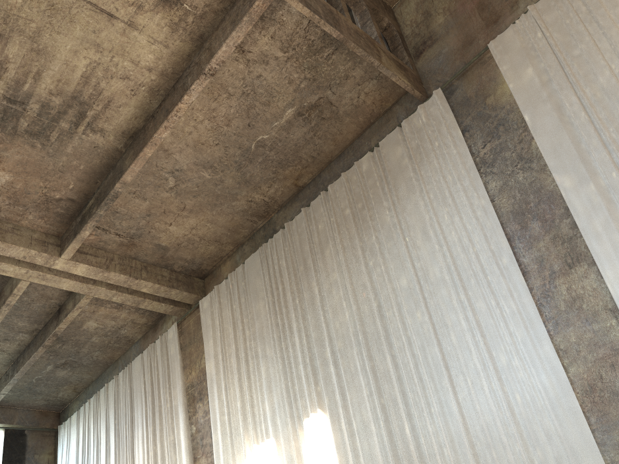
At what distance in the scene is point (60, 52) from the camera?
9.45 metres

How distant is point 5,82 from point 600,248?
30.2 ft

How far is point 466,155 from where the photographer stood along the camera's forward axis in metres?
9.51

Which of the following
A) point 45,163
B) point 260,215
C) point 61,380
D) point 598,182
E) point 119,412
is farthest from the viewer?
point 61,380

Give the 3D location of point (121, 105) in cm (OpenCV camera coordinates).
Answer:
(-322, -215, 1039)

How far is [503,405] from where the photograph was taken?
755 centimetres

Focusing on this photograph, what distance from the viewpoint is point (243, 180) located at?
12.3m

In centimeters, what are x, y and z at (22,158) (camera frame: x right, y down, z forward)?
(-523, -132, 1089)

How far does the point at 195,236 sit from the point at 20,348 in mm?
6734

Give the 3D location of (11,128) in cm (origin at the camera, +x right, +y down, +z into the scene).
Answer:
(-512, -175, 1037)

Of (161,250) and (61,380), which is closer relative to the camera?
(161,250)

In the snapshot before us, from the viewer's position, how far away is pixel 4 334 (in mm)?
15262

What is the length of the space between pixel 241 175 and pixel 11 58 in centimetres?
450

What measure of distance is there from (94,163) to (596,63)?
859 centimetres

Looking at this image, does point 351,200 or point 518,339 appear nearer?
point 518,339

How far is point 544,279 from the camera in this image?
794cm

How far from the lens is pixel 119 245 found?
13258 mm

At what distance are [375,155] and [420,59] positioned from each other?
194cm

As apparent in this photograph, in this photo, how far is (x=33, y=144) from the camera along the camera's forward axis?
35.1ft

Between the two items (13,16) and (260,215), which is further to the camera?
(260,215)

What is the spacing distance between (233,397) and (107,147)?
5.61 m

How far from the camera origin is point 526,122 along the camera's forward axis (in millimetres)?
8852

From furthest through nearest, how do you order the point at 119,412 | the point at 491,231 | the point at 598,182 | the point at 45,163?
the point at 119,412 → the point at 45,163 → the point at 491,231 → the point at 598,182
